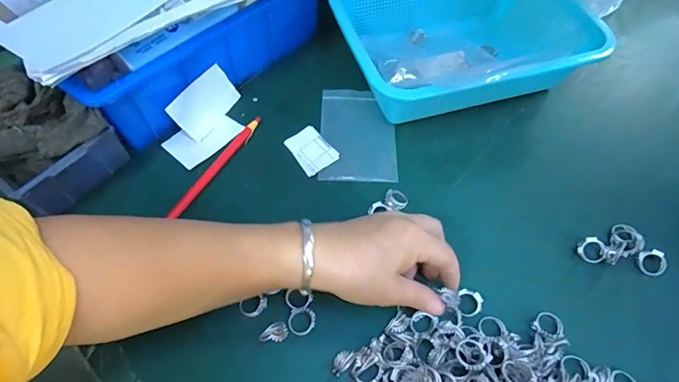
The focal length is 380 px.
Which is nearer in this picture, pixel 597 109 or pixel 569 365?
pixel 569 365

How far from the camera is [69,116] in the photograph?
0.335 metres

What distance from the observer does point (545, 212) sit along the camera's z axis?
0.372 metres

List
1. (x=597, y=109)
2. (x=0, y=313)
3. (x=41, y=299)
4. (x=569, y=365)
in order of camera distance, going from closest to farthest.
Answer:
(x=0, y=313), (x=41, y=299), (x=569, y=365), (x=597, y=109)

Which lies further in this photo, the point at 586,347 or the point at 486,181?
the point at 486,181

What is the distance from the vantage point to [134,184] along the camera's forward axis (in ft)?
1.225

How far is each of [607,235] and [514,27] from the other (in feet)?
0.896

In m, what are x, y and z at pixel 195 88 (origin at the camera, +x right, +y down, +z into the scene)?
(-0.146, -0.105, 0.391)

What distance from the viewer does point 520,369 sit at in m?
0.277

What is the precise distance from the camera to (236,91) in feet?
1.397

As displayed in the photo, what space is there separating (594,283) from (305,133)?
0.305m

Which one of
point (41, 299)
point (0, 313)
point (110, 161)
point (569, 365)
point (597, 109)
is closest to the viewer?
point (0, 313)

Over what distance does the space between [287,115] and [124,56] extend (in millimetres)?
161

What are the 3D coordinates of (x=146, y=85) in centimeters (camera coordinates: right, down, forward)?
(-17.6, -9.6, 34.8)

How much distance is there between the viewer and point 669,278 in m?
0.334

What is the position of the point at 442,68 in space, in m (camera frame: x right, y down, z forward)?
(0.124, -0.146, 0.460)

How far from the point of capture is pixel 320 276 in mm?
255

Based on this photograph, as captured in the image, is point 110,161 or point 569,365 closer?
point 569,365

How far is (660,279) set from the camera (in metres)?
0.335

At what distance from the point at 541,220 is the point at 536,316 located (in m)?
0.098

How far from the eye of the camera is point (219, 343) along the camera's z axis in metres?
0.300

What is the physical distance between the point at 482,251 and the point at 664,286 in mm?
153

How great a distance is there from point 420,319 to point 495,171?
0.588ft
